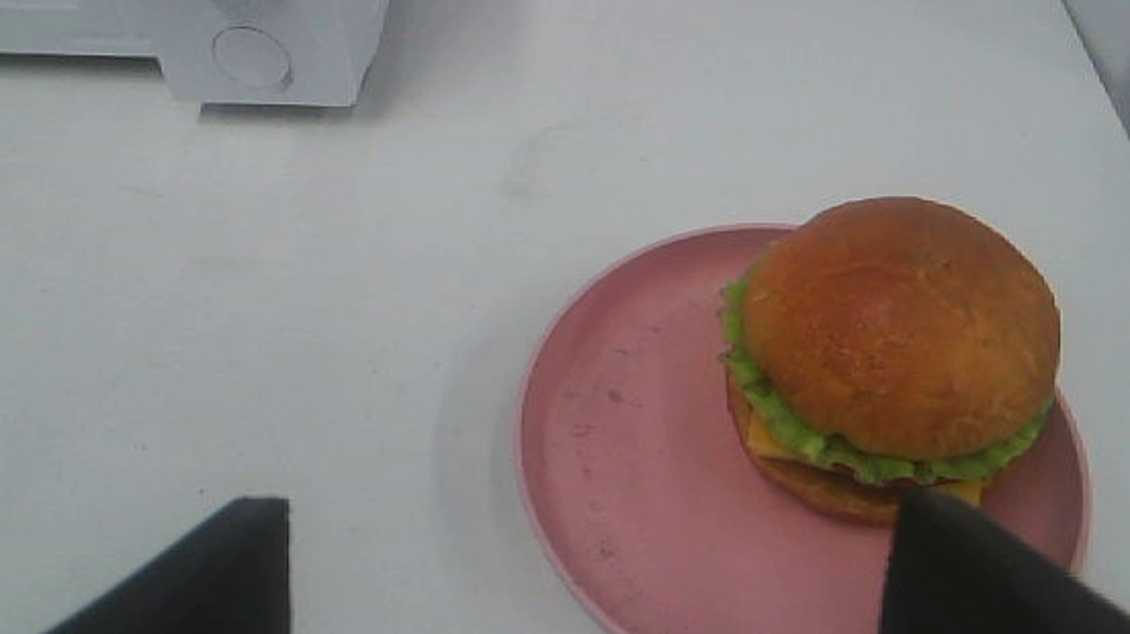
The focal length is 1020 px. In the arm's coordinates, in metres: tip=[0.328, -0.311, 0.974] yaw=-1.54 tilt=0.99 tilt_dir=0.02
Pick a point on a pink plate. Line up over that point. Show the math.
Pink plate: pixel (631, 467)
Spot straight below the gripper: below the image
Gap right in the image: about 0.025 m
Gap up in the image: about 0.135 m
Image right, in the arm's axes = (cos(yaw), sin(yaw)) = (cos(-1.54), sin(-1.54)) = (0.031, -1.000)
Image up, in the arm's axes = (-sin(yaw), cos(yaw)) = (1.000, 0.031)
Move = gap right * image right + gap up * image up = 0.025 * (0.031, -1.000) + 0.135 * (1.000, 0.031) = (0.136, -0.021) m
New position = tip + move = (0.328, -0.311) + (0.136, -0.021) = (0.464, -0.332) m
Length of the move = sqrt(0.136^2 + (-0.021)^2) = 0.138 m
Lined up before moving (within 0.02 m)? 0.138 >= 0.02, so no
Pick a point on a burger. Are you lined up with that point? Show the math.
Burger: pixel (897, 352)
Spot straight below the gripper: below the image
Gap right in the image: about 0.103 m
Gap up in the image: about 0.130 m
Image right, in the arm's axes = (cos(yaw), sin(yaw)) = (cos(-1.54), sin(-1.54)) = (0.031, -1.000)
Image up, in the arm's axes = (-sin(yaw), cos(yaw)) = (1.000, 0.031)
Move = gap right * image right + gap up * image up = 0.103 * (0.031, -1.000) + 0.130 * (1.000, 0.031) = (0.133, -0.099) m
New position = tip + move = (0.328, -0.311) + (0.133, -0.099) = (0.461, -0.410) m
Length of the move = sqrt(0.133^2 + (-0.099)^2) = 0.166 m
Lined up (within 0.02 m)? 0.166 >= 0.02, so no
